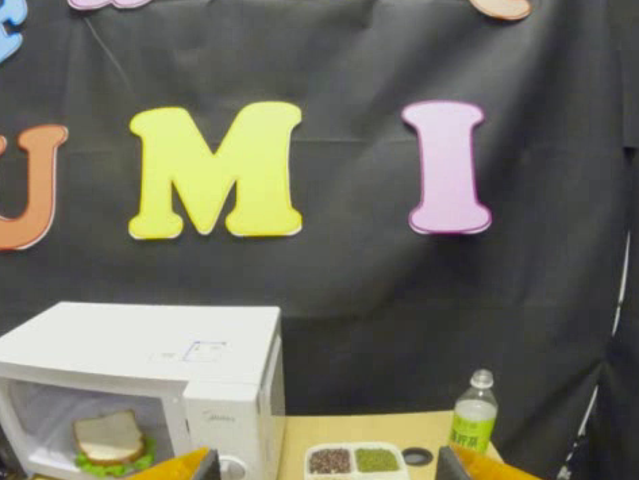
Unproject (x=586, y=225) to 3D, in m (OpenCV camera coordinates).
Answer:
(0.591, -0.054, 0.833)

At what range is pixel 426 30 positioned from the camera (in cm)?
82.3

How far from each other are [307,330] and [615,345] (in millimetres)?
747

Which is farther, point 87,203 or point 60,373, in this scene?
point 87,203

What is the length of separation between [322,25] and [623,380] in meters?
1.138

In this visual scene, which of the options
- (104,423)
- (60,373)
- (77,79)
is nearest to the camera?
(60,373)

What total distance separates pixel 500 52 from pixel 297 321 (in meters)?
0.797

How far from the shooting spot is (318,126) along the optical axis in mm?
864

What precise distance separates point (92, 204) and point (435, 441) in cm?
86.7

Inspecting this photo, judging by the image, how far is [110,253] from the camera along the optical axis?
33.66 inches

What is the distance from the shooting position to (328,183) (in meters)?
0.868

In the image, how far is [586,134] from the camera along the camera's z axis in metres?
0.815

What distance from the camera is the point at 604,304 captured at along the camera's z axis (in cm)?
84.8

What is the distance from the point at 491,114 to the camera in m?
0.820

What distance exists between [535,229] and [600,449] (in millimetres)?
672

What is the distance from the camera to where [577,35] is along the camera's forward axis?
2.613ft

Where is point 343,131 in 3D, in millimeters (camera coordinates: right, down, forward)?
(50, -251, 862)

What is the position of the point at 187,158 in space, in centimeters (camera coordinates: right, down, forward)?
(-27.1, -19.5, 85.7)

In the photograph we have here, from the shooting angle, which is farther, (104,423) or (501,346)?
(501,346)

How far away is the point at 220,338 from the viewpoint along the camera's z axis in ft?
1.851

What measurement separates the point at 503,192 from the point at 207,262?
0.636 m

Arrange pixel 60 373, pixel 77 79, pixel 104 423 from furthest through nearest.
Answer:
pixel 77 79 → pixel 104 423 → pixel 60 373

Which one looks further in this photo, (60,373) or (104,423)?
(104,423)
